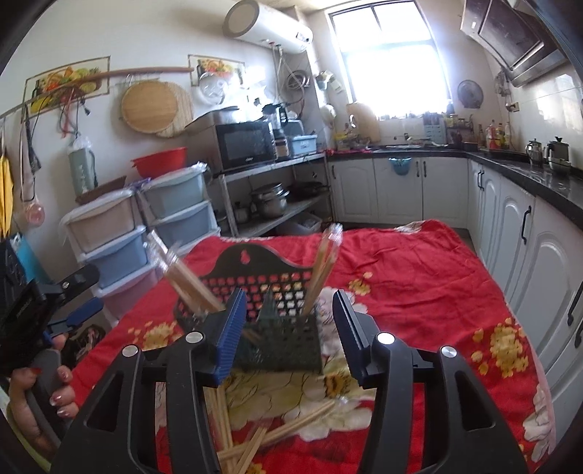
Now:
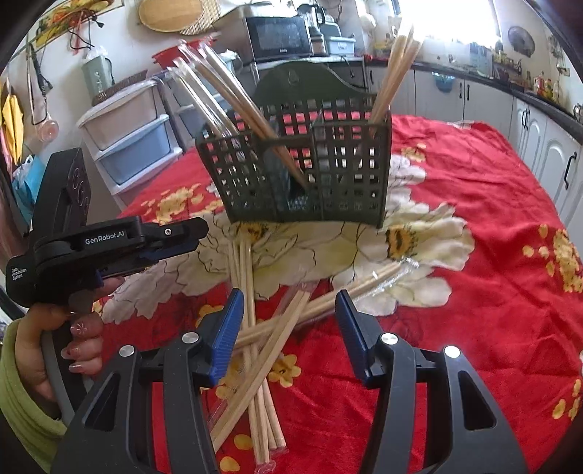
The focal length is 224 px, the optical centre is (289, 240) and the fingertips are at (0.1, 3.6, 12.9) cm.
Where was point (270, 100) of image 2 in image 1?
[228, 273]
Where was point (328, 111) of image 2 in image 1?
[275, 284]
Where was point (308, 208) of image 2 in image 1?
[265, 362]
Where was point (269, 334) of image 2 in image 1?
[242, 453]
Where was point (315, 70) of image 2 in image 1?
[261, 249]
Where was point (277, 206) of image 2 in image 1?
[240, 358]
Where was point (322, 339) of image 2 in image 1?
[278, 455]
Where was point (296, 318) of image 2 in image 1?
[259, 444]
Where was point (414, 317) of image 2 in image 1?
[343, 438]
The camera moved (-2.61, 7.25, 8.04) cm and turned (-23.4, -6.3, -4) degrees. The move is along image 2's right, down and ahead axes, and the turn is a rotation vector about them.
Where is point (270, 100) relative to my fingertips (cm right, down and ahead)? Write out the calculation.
In image 1: (228, 273)
Lens distortion: too large to triangulate
Estimated depth ≈ 20.9 cm
Right of the camera ≈ -2.0 cm
Down from the camera ≈ -15.2 cm
From the fingertips = (right, down, depth) - fingertips = (-2.0, -15.2, 20.9) - (0.1, 3.6, 12.9) = (-2.1, -18.8, 8.0) cm
Between the fingers? no
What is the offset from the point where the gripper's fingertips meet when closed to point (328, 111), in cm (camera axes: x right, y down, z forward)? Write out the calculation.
In image 1: (275, 284)
Lens distortion: too large to triangulate
Estimated depth ≈ 20.3 cm
Right of the camera ≈ 4.0 cm
Down from the camera ≈ -13.4 cm
From the fingertips = (right, down, depth) - fingertips = (4.0, -13.4, 20.3) - (0.1, 3.6, 12.9) = (3.9, -17.0, 7.4) cm
Between the fingers? no
